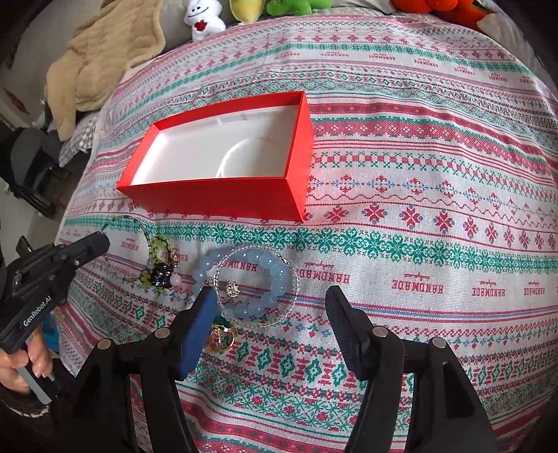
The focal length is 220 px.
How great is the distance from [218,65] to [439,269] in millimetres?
438

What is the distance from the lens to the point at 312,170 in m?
0.18

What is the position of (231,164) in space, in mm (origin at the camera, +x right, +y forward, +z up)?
(-34, 165, 57)

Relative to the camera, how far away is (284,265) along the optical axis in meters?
0.15

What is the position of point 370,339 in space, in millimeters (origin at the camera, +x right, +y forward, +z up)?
(37, 69, -40)

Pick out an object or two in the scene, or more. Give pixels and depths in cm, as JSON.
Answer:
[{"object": "blue beads", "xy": [251, 286], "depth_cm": 16.1}]

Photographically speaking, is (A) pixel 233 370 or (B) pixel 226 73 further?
(B) pixel 226 73

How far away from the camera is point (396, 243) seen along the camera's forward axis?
13.1 cm

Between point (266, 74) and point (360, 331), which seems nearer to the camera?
point (360, 331)

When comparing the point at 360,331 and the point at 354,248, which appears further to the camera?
the point at 354,248

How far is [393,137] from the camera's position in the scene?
16.3cm

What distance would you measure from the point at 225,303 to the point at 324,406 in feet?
0.35

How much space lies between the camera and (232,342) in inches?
5.78

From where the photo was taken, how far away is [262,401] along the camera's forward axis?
11.1 cm

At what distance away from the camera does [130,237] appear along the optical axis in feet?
0.70

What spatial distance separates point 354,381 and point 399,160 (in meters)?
0.17

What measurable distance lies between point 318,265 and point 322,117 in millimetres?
152

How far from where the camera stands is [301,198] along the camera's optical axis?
15.4cm
